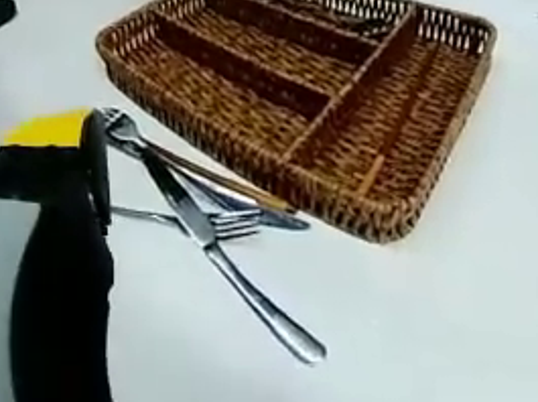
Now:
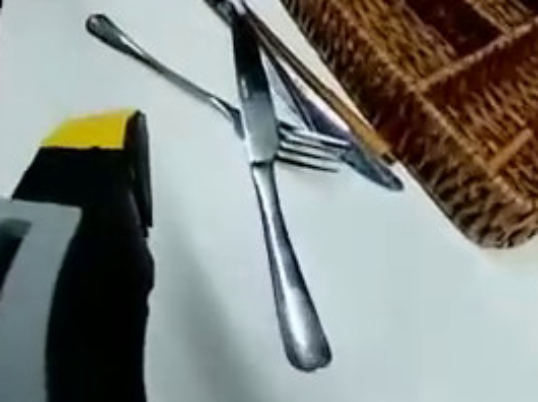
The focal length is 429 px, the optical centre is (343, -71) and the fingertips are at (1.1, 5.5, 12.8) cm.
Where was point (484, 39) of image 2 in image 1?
[320, 106]
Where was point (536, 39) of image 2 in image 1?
[363, 88]
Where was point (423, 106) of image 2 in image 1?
[292, 170]
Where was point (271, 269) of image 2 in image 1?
[253, 309]
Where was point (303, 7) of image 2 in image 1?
[184, 126]
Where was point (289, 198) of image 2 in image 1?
[239, 261]
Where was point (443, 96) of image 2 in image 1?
[308, 155]
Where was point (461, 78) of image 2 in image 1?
[314, 139]
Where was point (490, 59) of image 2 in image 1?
[330, 118]
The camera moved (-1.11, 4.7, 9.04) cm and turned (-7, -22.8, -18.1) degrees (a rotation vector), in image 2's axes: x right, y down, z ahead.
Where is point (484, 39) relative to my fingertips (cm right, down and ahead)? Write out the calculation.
Same point in image 1: (320, 106)
Lens distortion: too large to triangulate
Depth ≈ 26.3 cm
Right of the camera ≈ 9.2 cm
Down from the camera ≈ 7.2 cm
From the fingertips = (right, down, depth) - fingertips = (9.2, 7.2, 26.3) - (1.1, 5.5, 12.8) = (8.1, 1.7, 13.5) cm
If I closed now, would that point be between the fingertips? no
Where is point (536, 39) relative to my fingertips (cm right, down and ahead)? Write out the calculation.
Same point in image 1: (363, 88)
Lens distortion: too large to triangulate
Depth ≈ 27.1 cm
Right of the camera ≈ 13.5 cm
Down from the camera ≈ 7.7 cm
From the fingertips = (right, down, depth) - fingertips = (13.5, 7.7, 27.1) - (1.1, 5.5, 12.8) = (12.4, 2.2, 14.3) cm
If I closed now, would that point be between the fingertips? no
